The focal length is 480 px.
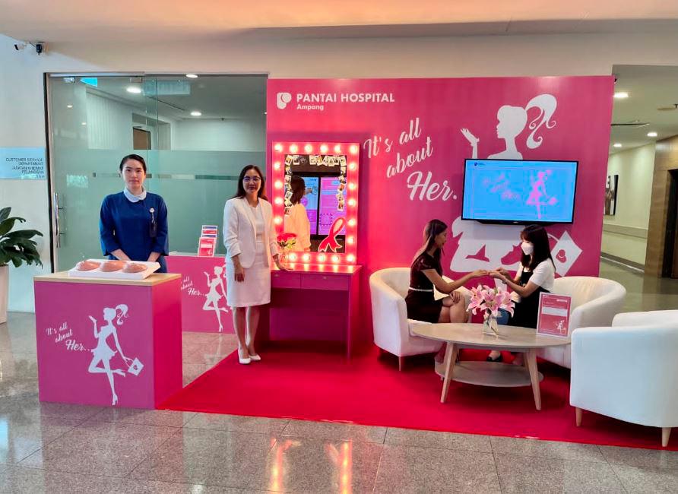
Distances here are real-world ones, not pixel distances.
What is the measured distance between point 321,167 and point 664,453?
10.7 ft

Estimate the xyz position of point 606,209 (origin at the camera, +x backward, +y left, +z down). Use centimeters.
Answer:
(-1282, -716, -101)

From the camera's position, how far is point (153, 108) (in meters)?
5.25

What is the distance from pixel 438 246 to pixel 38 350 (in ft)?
9.38

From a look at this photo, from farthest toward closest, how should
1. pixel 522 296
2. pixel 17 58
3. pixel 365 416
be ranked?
1. pixel 17 58
2. pixel 522 296
3. pixel 365 416

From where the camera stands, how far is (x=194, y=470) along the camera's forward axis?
2.36 m

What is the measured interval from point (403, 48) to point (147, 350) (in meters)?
3.57

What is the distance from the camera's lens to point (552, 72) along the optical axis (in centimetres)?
448

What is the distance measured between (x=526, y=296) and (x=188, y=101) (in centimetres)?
399

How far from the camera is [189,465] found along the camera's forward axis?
240 centimetres

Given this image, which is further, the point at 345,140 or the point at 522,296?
the point at 345,140

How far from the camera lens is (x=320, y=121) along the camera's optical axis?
14.9ft

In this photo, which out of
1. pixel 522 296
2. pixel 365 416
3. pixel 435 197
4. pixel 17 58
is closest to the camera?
pixel 365 416

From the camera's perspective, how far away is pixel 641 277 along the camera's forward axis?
927cm

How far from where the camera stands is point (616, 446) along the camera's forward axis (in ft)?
8.70

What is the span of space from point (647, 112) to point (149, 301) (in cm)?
743

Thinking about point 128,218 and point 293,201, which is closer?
point 128,218

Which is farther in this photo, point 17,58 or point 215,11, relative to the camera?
point 17,58

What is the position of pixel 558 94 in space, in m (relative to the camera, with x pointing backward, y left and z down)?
(-4.21, -1.93, -1.34)

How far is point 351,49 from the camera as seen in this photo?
4.73 meters

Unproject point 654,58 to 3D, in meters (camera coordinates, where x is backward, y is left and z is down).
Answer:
(-4.36, -2.87, -1.72)

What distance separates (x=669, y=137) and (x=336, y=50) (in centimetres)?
776

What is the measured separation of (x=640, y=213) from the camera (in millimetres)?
10500
